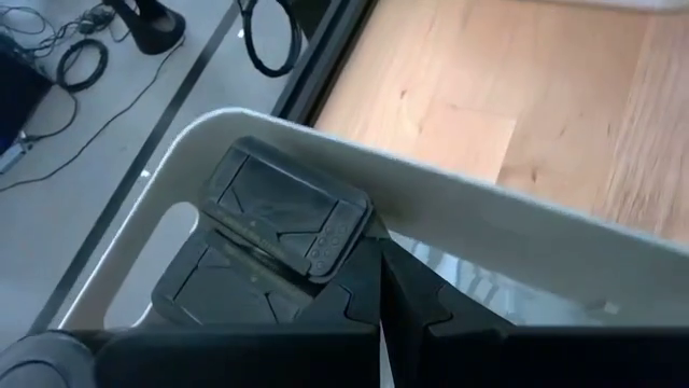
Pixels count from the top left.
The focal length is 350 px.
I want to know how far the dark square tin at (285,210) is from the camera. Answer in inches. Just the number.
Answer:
4
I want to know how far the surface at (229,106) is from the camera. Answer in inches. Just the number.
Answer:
53
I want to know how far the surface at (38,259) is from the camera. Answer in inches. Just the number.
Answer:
53
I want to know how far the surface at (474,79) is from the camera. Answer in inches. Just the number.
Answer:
8
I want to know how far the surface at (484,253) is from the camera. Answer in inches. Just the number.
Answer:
6
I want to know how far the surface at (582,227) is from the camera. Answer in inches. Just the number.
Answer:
4
